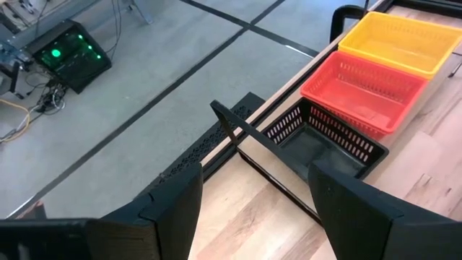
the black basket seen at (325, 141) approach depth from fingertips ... 283 millimetres
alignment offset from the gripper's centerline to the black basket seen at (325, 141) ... 151 millimetres to the right; 99 millimetres down
